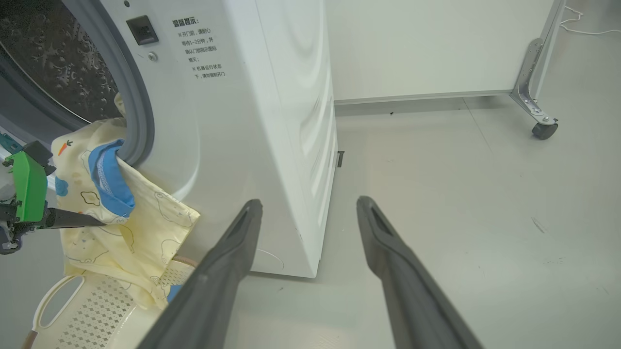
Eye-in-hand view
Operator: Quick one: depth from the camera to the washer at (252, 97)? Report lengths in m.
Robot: approx. 0.216 m
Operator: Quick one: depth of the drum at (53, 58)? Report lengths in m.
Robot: approx. 0.398 m
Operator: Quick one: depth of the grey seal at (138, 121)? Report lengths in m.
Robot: approx. 0.283 m
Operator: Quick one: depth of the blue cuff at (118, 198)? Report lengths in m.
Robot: approx. 0.351 m
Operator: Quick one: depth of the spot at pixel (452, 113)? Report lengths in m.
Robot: approx. 0.856 m
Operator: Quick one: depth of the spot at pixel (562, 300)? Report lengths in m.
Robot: approx. 0.390 m
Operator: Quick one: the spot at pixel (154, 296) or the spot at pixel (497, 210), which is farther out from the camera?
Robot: the spot at pixel (497, 210)
